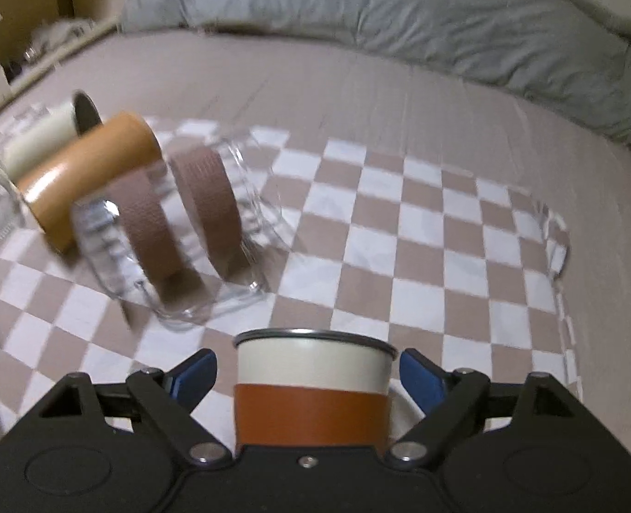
- Figure out whether the point at (351, 433) or the point at (516, 146) is nearer the camera.
- The point at (351, 433).
- Now find how far the point at (164, 233) is from the point at (516, 146).
- 0.623 m.
- what is distance of the point at (164, 233) to the camera
- 0.191 m.
- In three-dimensional space, how far apart are the point at (307, 365) and the point at (351, 433)?
- 0.030 m.
- Please report the distance between the lens and the point at (294, 415).
- 0.111 m.
- Now find how far the point at (294, 415) is from the point at (163, 171).
- 0.163 m.
- Give me the depth of the point at (307, 365).
- 0.118 m.
